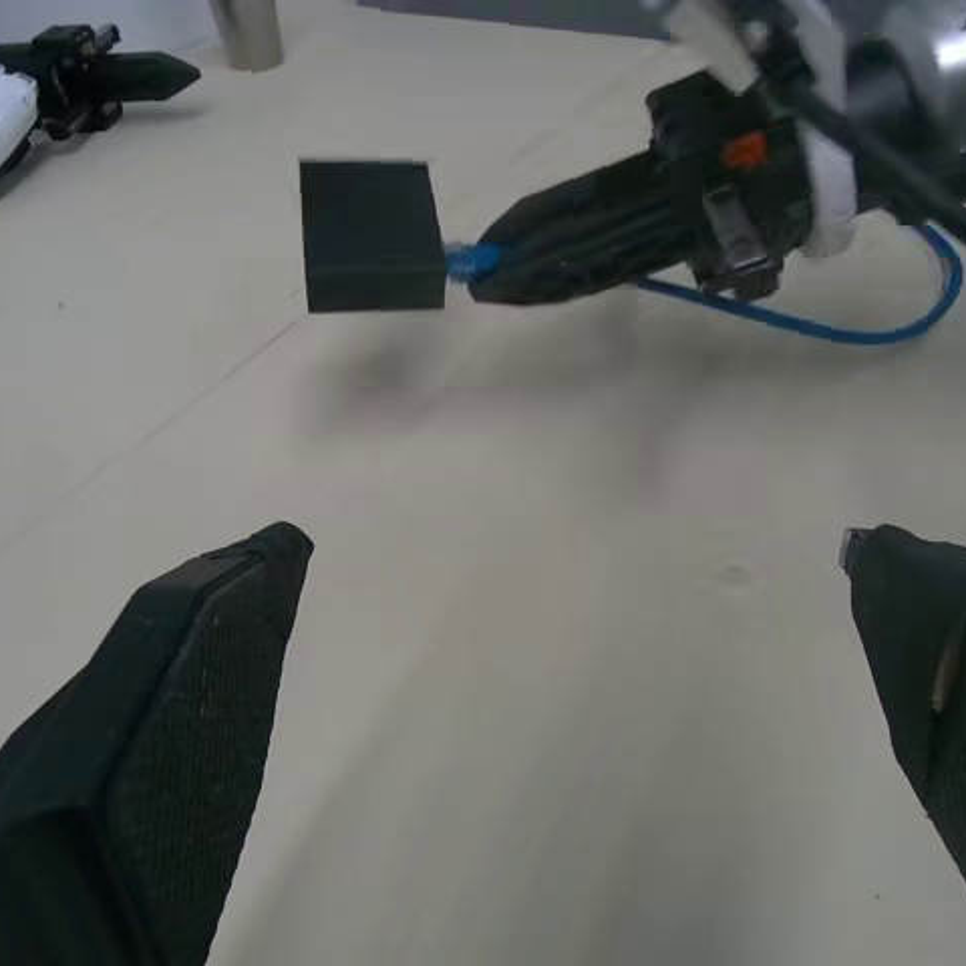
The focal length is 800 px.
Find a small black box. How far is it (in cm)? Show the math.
Position in the image: (373, 240)
Endpoints: (305, 237), (439, 232)
Span in the image = √((439 − 305)² + (237 − 232)²) = 134 px
Actual span ≈ 4.2 cm
Distance from the camera = focal length × actual span / span in the image = 800 × 4.2 / 134 = 25.1 cm
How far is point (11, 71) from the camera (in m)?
0.463
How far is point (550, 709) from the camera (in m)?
0.208
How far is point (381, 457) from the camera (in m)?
0.280
